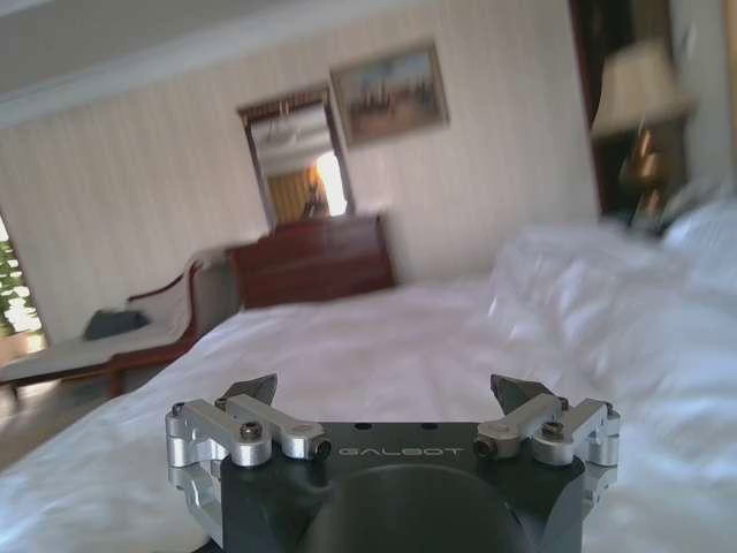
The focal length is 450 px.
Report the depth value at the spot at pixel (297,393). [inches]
33.8
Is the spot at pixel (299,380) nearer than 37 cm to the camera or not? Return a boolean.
false
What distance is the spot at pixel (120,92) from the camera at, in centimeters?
343.5
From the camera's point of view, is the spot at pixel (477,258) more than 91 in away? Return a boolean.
true
